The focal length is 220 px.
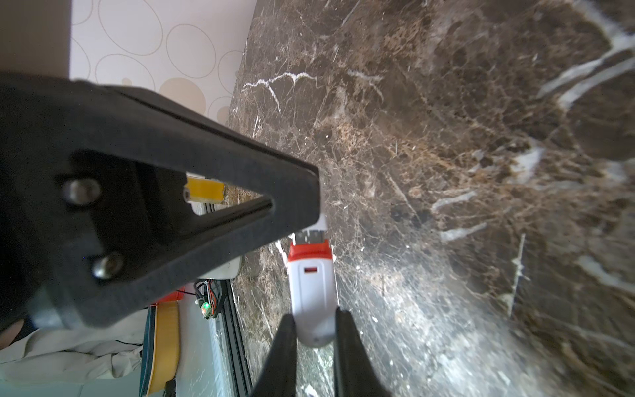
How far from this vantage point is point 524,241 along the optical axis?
0.10 metres

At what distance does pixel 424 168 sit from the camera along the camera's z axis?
0.14 m

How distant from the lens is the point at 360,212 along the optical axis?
176 mm

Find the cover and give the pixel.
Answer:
(320, 223)

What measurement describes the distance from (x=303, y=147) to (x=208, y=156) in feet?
0.66

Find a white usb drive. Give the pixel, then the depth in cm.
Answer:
[312,285], 9.2 cm

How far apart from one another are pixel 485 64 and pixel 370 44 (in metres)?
0.10

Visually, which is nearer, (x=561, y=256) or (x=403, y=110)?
(x=561, y=256)

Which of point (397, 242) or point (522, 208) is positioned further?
point (397, 242)

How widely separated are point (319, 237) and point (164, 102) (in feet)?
0.24

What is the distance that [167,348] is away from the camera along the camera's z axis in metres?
0.64

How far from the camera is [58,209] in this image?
5.4cm

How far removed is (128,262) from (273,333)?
0.758ft

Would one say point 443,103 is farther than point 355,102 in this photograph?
No

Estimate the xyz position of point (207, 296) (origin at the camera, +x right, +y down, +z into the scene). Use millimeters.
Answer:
(-212, 180, 431)

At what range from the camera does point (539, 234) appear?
0.10m

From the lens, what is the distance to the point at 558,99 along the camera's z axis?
96 mm

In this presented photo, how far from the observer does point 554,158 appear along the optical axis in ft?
0.31

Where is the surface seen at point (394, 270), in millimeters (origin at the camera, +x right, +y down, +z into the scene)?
(52, 45, 147)
